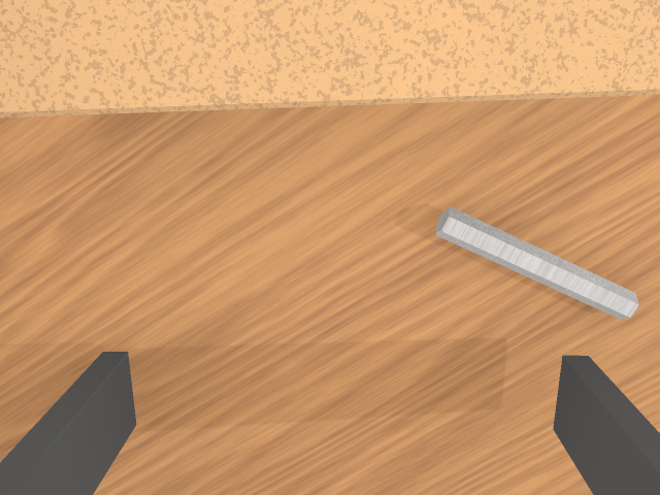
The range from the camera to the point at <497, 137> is 120 mm.
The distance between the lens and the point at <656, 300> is 131 mm.
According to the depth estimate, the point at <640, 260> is 128 mm from the camera.
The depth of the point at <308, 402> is 137 mm.
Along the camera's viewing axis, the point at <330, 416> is 139 mm out.
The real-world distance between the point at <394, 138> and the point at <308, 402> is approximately 68 mm.
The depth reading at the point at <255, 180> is 122 mm.
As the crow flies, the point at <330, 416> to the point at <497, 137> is 79 mm.
